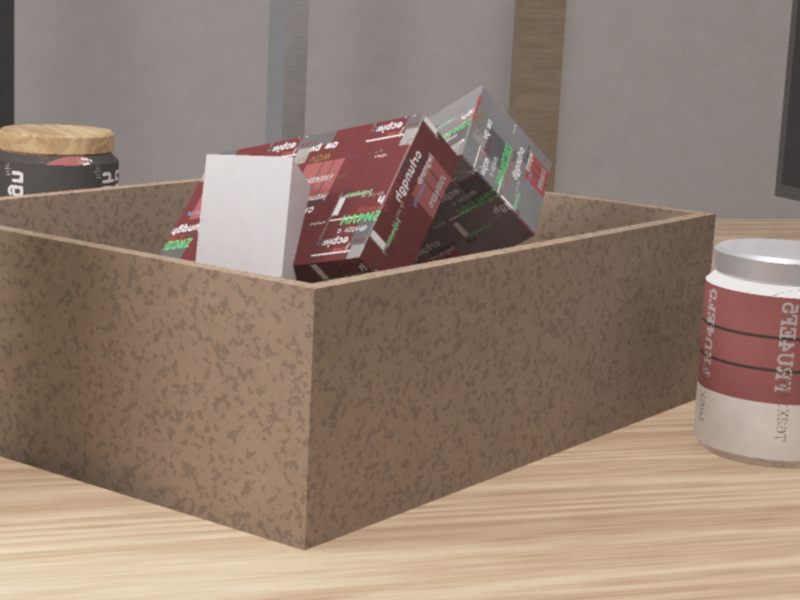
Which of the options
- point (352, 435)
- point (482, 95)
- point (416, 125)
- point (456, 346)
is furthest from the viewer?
point (482, 95)

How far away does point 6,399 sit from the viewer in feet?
2.77

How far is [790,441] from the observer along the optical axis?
35.21 inches

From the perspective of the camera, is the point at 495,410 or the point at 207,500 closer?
the point at 207,500

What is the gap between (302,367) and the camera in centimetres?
72.2

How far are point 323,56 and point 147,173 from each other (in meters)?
0.47

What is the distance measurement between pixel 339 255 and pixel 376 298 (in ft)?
0.34

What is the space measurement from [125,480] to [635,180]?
314.6cm

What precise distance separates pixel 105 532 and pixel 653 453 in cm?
32.8

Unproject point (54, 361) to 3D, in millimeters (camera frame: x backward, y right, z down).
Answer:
(-819, -173, 31)

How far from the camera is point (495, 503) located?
81.6 cm

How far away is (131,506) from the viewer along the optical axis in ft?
2.57

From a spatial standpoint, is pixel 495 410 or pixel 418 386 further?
pixel 495 410

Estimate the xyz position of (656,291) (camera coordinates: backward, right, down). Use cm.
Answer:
(-98.0, 15.4, -0.5)

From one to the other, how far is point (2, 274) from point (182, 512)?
0.530 feet

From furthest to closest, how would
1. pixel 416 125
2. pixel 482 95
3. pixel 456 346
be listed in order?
pixel 482 95
pixel 416 125
pixel 456 346

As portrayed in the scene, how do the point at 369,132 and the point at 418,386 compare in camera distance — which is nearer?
the point at 418,386

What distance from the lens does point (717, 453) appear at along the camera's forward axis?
91.9 centimetres

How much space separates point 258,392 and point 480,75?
3.05 meters

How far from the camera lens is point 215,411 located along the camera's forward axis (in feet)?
2.48

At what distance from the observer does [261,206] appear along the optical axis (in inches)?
33.53

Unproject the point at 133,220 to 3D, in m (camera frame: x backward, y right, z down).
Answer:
(-1.025, -0.167, -0.050)

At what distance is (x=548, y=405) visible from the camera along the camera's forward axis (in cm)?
89.5
